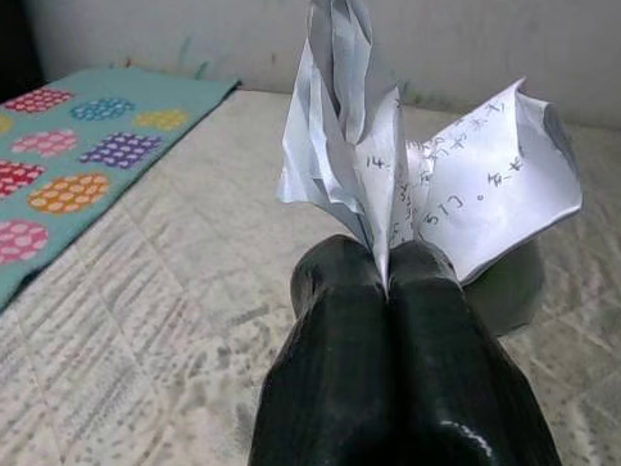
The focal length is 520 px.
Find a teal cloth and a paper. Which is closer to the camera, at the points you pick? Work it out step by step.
Teal cloth: at (95, 104), depth ~ 115.8 cm
Paper: at (475, 190), depth ~ 12.6 cm
Comparison: 12.6 < 115.8
Closer: paper
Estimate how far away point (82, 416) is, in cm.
51.5
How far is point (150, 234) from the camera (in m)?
0.781
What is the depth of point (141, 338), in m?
0.604
